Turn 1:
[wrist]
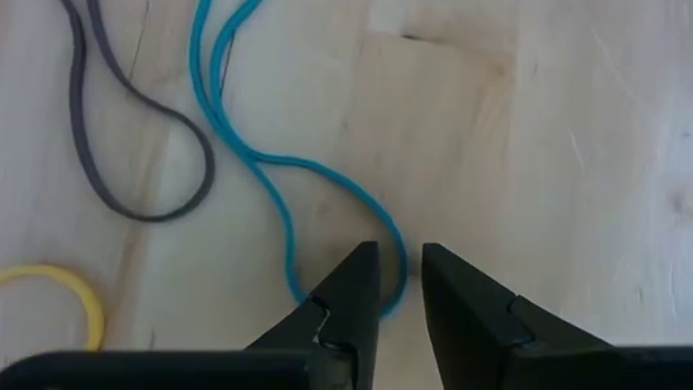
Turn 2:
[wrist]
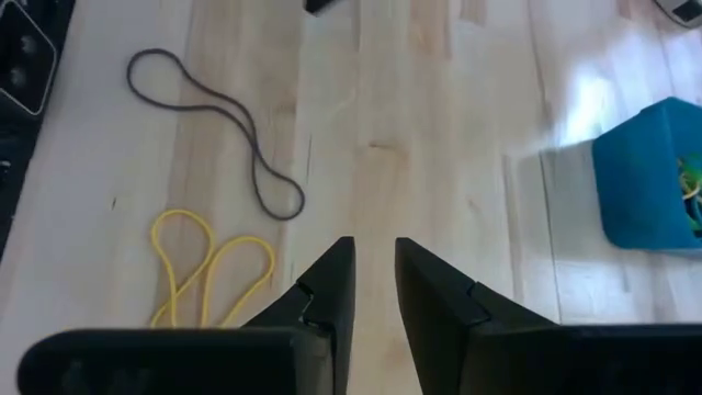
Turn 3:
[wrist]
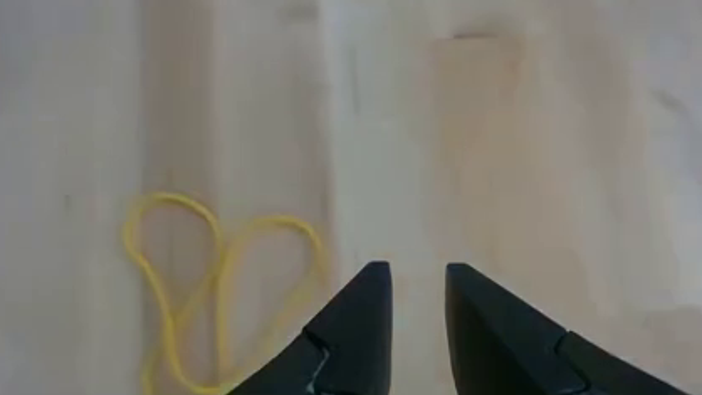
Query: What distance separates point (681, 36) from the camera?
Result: ~23.5 cm
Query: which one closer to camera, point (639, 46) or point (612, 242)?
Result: Point (612, 242)
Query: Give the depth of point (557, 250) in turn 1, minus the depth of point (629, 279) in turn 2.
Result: -20.9 cm
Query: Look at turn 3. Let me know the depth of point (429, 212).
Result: ~20.5 cm
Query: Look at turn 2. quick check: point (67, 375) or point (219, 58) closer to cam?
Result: Point (67, 375)
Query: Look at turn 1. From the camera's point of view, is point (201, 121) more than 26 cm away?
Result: No
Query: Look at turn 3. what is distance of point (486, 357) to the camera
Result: ~8.1 cm
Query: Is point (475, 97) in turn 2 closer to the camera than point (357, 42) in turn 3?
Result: No
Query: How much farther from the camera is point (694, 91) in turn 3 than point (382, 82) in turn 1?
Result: 11.4 cm
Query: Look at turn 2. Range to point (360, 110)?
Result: ~26.8 cm
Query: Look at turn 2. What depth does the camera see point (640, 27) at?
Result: ~43.1 cm
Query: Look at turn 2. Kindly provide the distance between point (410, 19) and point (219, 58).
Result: ~16.7 cm
